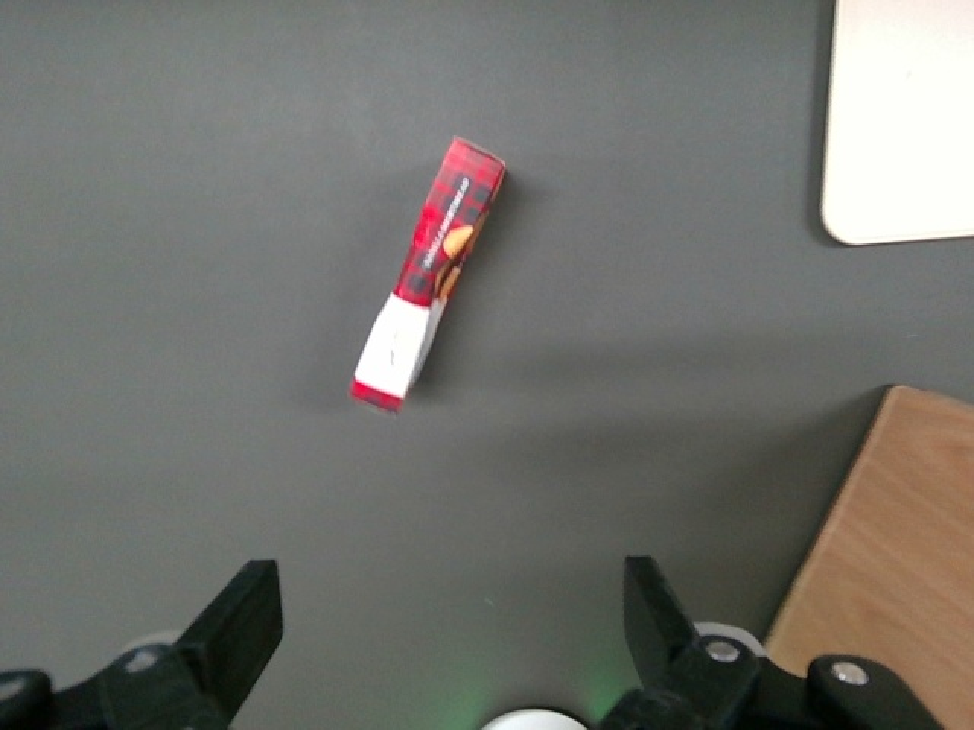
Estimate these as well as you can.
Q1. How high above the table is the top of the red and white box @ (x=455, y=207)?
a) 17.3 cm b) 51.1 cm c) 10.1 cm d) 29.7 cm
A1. c

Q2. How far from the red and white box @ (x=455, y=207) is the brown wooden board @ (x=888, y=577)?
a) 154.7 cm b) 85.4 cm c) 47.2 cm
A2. c

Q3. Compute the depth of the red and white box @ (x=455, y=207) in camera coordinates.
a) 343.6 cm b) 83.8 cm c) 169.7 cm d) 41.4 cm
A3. d

